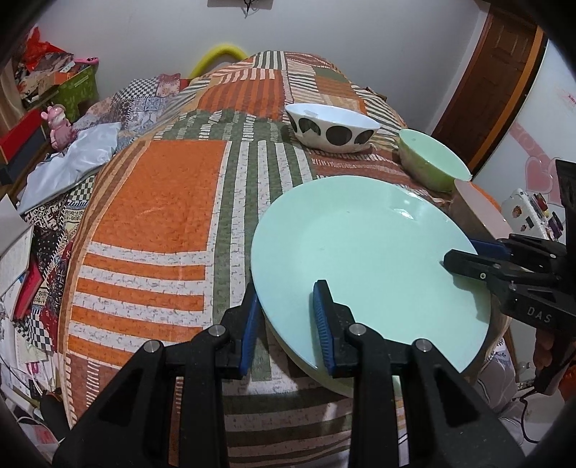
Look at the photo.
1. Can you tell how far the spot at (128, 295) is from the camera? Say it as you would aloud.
Thirteen centimetres.
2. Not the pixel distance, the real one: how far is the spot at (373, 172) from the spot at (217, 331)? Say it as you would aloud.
Twenty-six centimetres.
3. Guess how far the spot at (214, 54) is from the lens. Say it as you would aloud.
One hundred six centimetres.
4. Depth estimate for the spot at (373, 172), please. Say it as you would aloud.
Twenty-seven centimetres.
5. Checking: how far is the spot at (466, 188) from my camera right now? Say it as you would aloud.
Twenty-three centimetres.
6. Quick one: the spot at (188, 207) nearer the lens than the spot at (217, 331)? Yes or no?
No.
